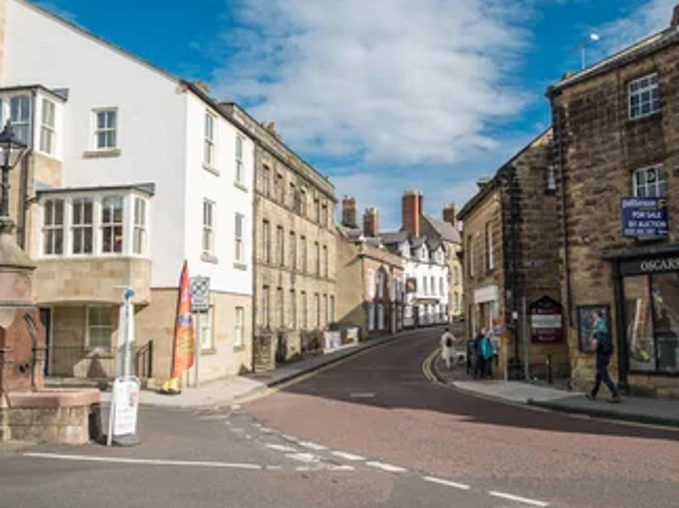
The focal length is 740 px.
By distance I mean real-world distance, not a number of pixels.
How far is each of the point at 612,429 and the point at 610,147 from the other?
890 cm

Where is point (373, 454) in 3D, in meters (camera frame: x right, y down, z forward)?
(0.52, 3.04, 11.23)

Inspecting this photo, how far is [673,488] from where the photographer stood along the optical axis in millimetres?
8554

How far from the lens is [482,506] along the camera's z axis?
777 cm

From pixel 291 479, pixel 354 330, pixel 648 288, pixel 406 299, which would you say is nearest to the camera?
pixel 291 479

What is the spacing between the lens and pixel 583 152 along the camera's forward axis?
810 inches

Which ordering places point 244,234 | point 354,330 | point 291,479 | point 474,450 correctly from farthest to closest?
point 354,330, point 244,234, point 474,450, point 291,479

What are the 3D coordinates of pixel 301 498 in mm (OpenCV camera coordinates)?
(-414, 2710, 8243)

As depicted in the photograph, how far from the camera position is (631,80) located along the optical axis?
19.3 meters

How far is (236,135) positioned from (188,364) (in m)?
9.80

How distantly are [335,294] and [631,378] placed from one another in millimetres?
28544

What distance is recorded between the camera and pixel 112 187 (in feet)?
71.5

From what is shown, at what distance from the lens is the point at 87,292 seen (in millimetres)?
21711

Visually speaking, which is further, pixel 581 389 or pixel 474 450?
pixel 581 389

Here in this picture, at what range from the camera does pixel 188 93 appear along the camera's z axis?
22.8 meters

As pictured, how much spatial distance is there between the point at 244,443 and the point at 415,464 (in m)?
3.37

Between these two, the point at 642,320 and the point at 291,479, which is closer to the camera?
the point at 291,479

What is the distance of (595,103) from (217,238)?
1286cm

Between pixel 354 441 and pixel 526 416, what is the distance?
5.09 meters

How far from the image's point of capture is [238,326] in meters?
27.7

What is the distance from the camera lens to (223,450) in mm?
11683

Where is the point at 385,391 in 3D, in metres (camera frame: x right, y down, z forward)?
(1.37, 4.05, 21.77)

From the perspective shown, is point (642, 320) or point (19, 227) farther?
point (19, 227)
